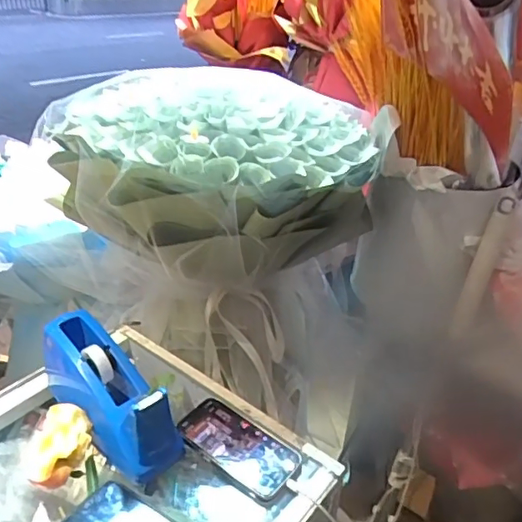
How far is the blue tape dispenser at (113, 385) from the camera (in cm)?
61.7
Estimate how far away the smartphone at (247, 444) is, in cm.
61.5
